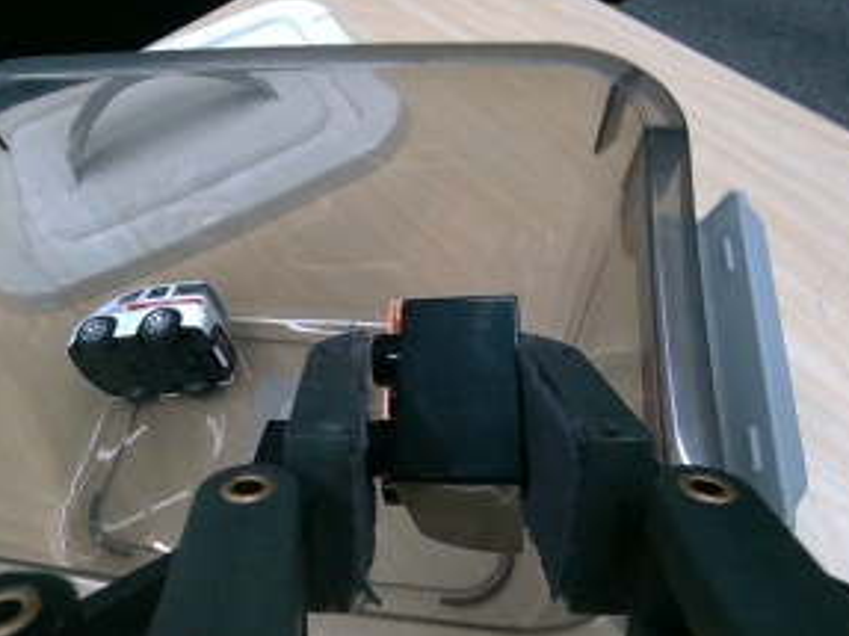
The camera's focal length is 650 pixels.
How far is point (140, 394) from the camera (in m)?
0.279
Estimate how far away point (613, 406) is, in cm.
7.9
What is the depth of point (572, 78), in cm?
17.7
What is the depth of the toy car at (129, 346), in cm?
25.7
